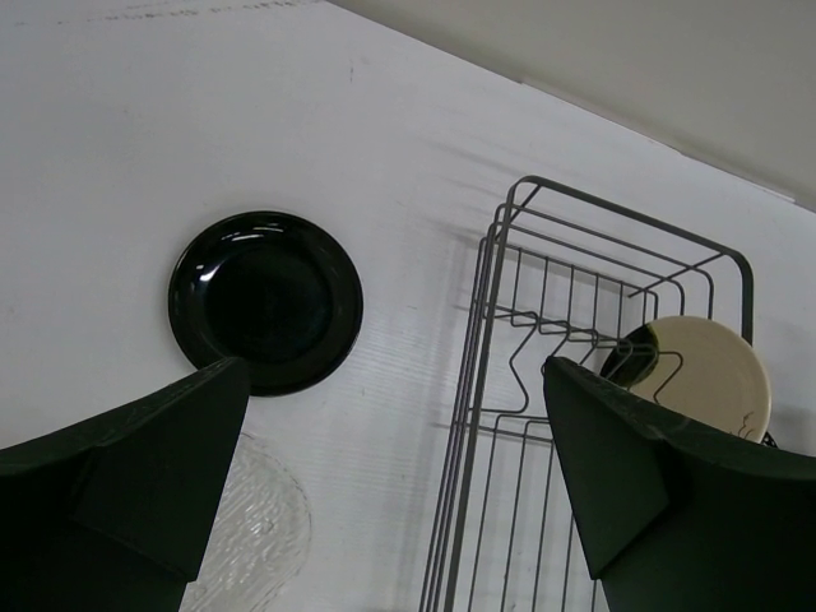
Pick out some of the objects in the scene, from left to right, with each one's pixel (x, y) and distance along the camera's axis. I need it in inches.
1. black plate: [277, 292]; 16.1 in
2. metal dish rack: [561, 269]; 20.3 in
3. beige plate: [704, 371]; 16.7 in

